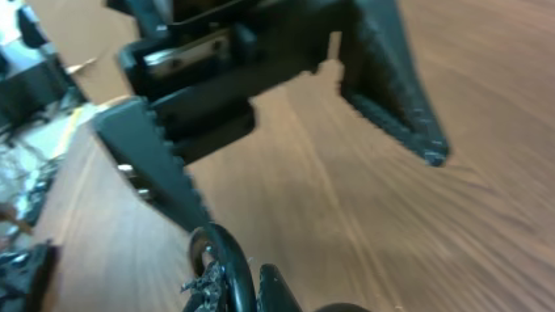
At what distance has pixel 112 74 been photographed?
2.860 ft

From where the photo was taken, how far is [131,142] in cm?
15.4

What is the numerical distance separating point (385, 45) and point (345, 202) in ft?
0.913

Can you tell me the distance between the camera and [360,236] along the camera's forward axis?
40.4cm

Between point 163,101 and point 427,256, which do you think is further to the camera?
point 427,256

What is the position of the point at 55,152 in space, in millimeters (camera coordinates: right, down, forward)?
(-1433, -21, 2670)

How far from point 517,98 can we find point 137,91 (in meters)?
0.433

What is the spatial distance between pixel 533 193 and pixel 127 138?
352mm

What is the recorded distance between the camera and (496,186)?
392mm

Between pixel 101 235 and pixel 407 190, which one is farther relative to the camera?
pixel 101 235

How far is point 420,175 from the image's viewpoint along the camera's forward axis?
435mm

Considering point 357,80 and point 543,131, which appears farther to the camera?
point 543,131

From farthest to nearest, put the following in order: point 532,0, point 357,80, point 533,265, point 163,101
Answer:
point 532,0
point 533,265
point 357,80
point 163,101

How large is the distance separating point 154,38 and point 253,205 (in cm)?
32.9

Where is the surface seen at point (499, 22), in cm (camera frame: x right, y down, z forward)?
(31.2, -18.8, 60.4)

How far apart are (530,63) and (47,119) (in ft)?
11.266

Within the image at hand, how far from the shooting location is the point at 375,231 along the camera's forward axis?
0.401 metres

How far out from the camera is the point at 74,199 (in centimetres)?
64.5

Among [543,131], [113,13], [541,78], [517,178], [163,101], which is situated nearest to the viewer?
[163,101]

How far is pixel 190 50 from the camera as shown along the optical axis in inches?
7.12

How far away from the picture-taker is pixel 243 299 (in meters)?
0.079

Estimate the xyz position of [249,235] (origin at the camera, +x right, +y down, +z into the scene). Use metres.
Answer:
(-0.030, 0.083, 0.455)
